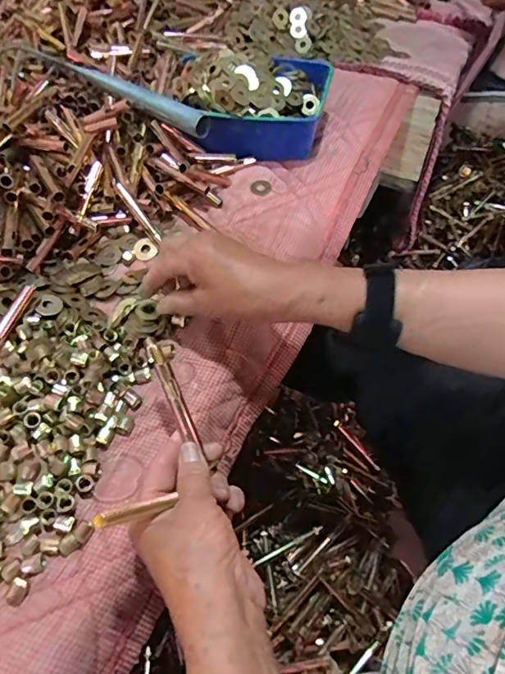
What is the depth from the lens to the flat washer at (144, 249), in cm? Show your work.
Edge pixels: (136, 241), (152, 258)
True span parallel to the image plane ≈ 2.5 cm
Span in the image = √((152 − 136)² + (258 − 241)²) = 23 px
Focal length ≈ 480 px
Depth = focal length × true span / span in the image = 480 × 2.5 / 23 = 52.2 cm
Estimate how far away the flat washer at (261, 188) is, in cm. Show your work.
Edge pixels: (249, 188), (272, 188)
True span parallel to the image plane ≈ 2.7 cm
Span in the image = 272 − 249 = 23 px
Depth = focal length × true span / span in the image = 480 × 2.7 / 23 = 56.3 cm
